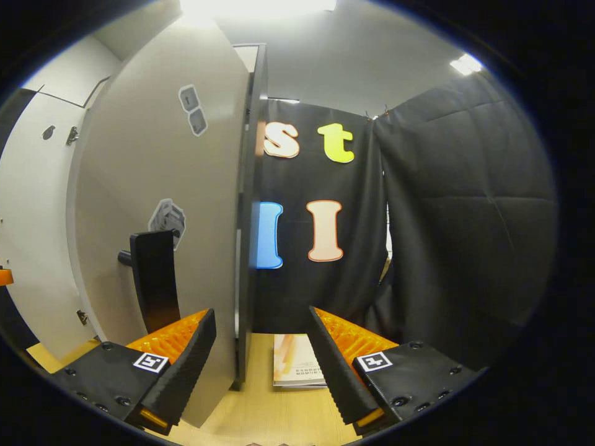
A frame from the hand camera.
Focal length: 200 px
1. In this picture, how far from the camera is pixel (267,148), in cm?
86.2 cm
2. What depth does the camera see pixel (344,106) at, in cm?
103.2 cm
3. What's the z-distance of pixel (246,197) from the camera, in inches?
12.0 in
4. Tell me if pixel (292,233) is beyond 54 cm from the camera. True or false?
True
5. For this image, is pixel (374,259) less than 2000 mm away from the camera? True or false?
True
